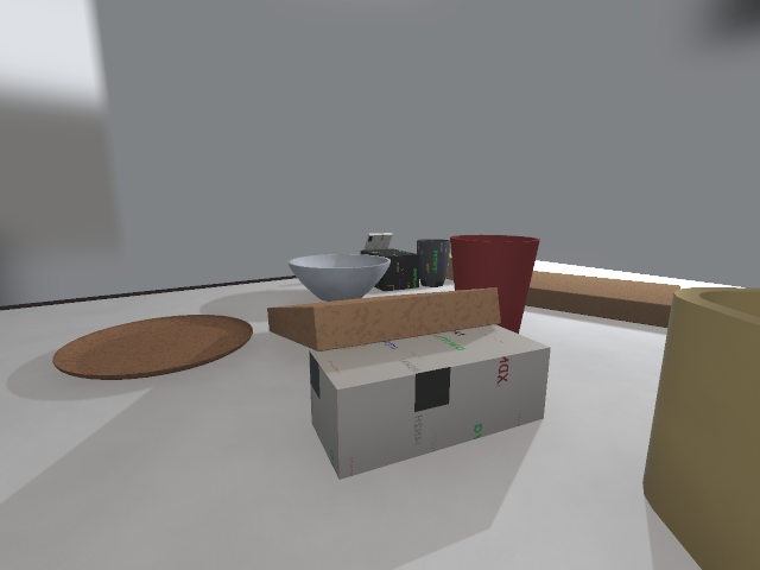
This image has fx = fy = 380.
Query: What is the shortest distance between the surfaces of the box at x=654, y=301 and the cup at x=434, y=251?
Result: 2 in.
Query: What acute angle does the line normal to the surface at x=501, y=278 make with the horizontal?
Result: 7 degrees.
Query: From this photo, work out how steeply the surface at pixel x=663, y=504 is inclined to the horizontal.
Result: 90 degrees.
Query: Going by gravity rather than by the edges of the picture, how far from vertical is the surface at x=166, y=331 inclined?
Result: 89 degrees.
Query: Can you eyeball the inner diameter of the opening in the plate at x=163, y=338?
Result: 6 in.
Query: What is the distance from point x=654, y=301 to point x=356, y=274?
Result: 13 in.
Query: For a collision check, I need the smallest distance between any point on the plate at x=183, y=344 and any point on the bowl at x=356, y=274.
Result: 4 in.
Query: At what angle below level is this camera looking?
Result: 12 degrees.
